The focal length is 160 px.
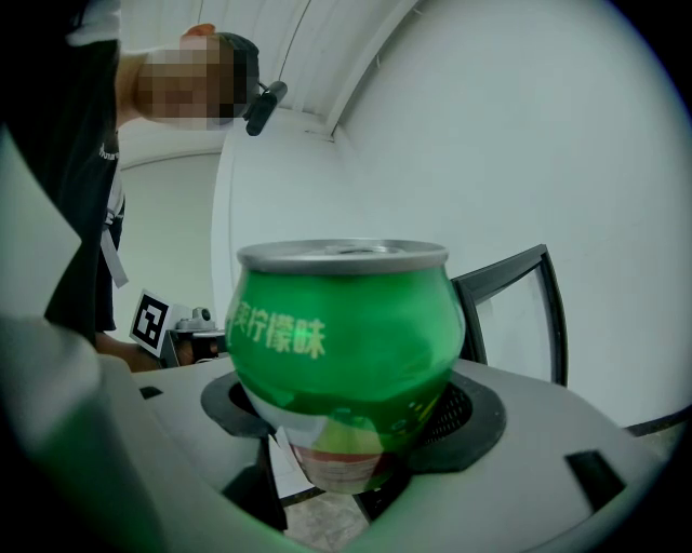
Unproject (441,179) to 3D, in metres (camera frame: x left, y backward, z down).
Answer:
(-0.539, -0.779, -0.544)

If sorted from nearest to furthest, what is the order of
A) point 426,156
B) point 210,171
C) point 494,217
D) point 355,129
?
1. point 494,217
2. point 426,156
3. point 210,171
4. point 355,129

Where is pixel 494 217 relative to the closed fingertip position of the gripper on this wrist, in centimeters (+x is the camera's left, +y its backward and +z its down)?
(-71.4, -49.6, -32.9)

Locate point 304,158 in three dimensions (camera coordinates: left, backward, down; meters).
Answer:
(0.358, -1.173, -0.978)

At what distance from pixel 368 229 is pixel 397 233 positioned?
242mm

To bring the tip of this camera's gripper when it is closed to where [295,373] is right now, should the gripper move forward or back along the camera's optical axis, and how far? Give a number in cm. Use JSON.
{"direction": "back", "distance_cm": 5.3}

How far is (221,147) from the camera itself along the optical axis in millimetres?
1027

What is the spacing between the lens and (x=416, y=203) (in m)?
0.942

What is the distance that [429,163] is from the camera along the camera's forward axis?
2.641 feet

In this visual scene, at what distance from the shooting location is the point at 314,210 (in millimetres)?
1064

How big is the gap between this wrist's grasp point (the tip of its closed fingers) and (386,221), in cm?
117.0

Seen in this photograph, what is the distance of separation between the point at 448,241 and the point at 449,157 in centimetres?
48.0

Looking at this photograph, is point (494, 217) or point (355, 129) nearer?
point (494, 217)

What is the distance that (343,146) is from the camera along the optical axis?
133.3 cm

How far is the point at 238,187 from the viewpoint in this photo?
33.80 inches

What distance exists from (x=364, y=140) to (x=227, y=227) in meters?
1.245

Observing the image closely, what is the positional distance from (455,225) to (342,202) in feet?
2.666

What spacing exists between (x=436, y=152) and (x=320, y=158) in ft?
3.164

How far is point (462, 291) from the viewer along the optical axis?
0.571ft

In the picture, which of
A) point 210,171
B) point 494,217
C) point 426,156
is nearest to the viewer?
point 494,217

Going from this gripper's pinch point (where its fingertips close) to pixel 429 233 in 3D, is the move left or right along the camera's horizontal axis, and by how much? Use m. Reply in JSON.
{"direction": "right", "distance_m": 0.510}

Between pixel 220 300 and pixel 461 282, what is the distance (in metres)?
0.902

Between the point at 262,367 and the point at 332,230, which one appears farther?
the point at 332,230

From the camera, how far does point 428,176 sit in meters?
0.837

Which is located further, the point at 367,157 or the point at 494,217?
the point at 367,157

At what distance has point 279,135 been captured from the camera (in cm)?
113.1

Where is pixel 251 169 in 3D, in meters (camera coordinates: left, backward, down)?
(0.672, -0.932, -0.745)
